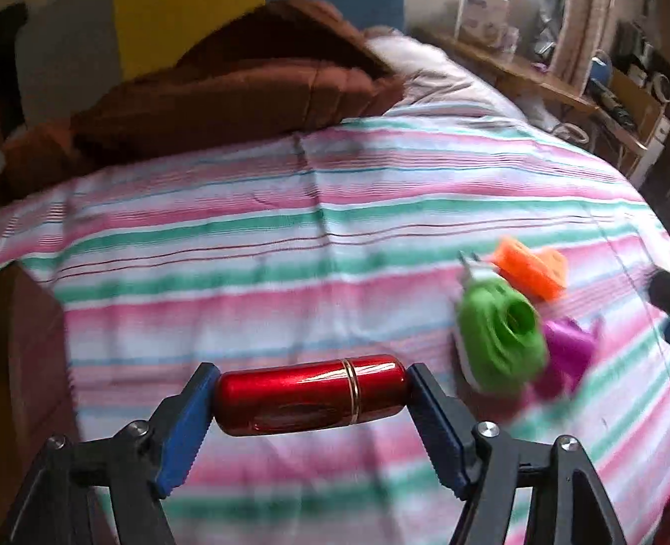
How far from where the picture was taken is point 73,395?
0.402ft

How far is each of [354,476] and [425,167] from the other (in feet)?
0.848

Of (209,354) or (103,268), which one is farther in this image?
(103,268)

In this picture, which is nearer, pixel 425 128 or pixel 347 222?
pixel 347 222

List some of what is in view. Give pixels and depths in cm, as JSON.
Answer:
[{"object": "glossy red capsule-shaped case", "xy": [311, 402], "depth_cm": 9.3}, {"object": "purple flanged spool", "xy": [566, 354], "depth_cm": 14.5}, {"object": "striped bedspread", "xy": [269, 244], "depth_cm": 20.3}, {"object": "green spool", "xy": [501, 334], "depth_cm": 14.0}]

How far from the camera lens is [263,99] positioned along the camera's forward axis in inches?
9.67

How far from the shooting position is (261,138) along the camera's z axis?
276 mm

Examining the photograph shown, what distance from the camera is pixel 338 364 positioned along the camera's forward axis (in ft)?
0.340

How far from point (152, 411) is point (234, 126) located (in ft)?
0.815

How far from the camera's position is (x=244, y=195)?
230 mm

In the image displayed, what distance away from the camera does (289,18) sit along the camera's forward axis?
303mm

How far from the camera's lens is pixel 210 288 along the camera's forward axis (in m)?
0.179

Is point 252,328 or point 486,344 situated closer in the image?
point 486,344

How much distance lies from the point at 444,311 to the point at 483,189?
14.7 centimetres

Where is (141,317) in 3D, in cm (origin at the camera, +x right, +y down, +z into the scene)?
(-11.8, 2.7, 16.1)

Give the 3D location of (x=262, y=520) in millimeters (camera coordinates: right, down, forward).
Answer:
(-31, 116, 106)

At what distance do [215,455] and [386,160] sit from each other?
0.263 m

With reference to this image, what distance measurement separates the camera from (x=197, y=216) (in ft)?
0.701
